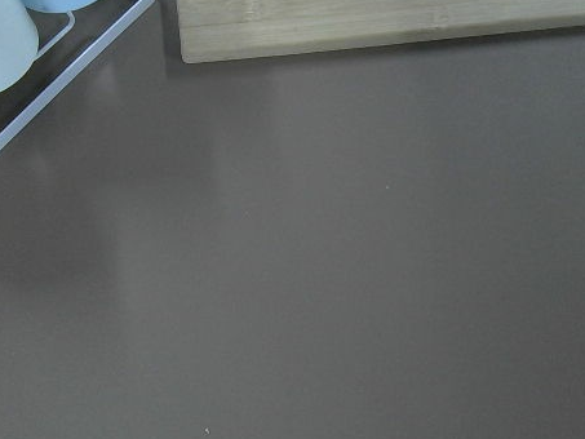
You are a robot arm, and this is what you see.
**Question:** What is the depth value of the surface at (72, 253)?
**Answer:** Approximately 40.0 centimetres

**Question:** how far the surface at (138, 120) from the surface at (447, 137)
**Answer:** Approximately 21.9 centimetres

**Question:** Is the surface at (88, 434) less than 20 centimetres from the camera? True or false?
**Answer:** False

